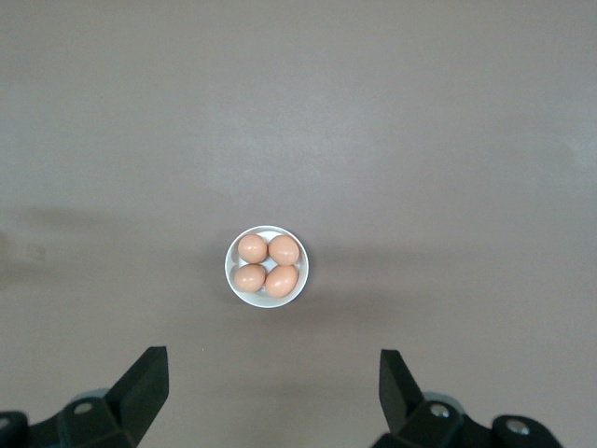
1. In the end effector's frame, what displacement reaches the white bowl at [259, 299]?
1.8 inches left, 3.6 inches down and 14.3 inches forward
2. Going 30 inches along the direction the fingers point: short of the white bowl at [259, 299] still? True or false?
false
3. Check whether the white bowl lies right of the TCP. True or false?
false
